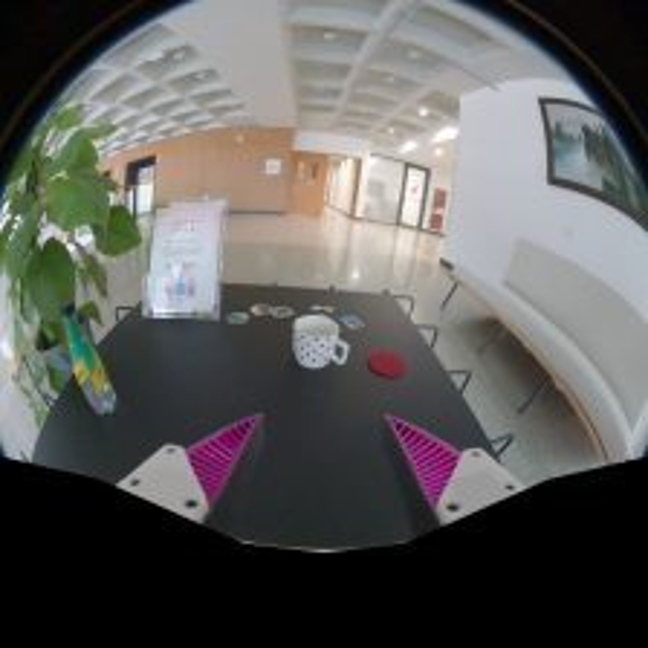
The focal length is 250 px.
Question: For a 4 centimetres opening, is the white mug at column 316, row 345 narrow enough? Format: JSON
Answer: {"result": false}

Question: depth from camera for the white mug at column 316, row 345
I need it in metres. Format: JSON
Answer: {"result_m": 0.490}

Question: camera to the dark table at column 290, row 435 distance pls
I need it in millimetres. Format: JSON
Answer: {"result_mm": 365}

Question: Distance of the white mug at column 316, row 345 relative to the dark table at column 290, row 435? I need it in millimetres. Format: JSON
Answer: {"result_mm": 185}

